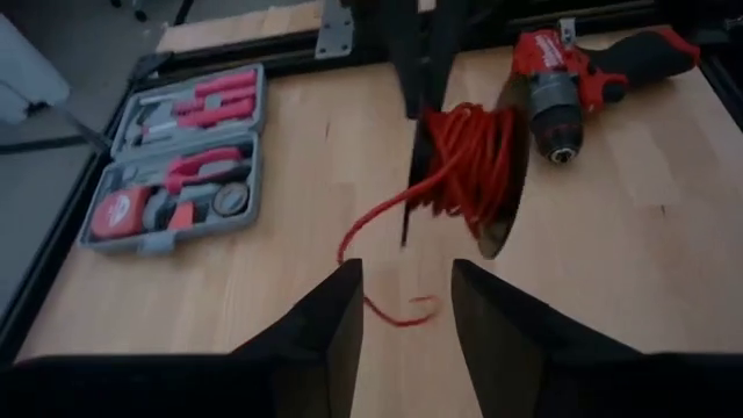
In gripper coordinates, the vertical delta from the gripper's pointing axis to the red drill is 2.1 in up.
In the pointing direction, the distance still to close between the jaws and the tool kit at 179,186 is 12.3 in.
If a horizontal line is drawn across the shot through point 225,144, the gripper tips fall below it.
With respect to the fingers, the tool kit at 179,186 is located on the left.
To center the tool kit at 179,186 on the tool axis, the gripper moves 9.2 in left and 2.4 in down.
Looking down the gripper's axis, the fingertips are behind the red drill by 11.5 in.
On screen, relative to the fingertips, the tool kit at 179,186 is higher.
